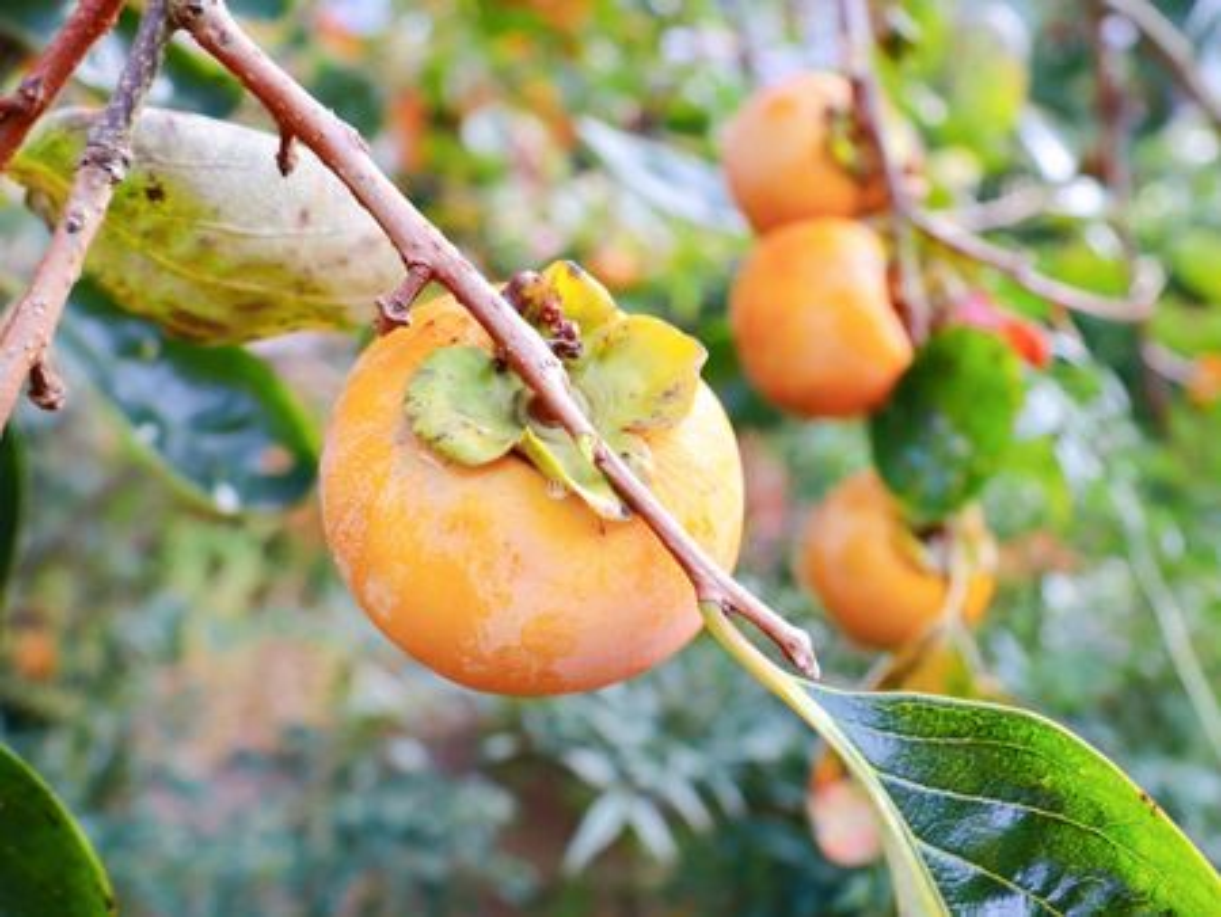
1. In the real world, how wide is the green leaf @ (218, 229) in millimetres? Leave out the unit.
42
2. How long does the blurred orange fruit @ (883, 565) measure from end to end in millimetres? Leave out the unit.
62
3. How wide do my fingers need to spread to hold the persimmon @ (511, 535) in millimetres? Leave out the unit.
71
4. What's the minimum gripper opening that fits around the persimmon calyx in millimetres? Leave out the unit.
53
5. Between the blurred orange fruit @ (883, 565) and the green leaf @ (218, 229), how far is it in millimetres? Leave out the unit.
311
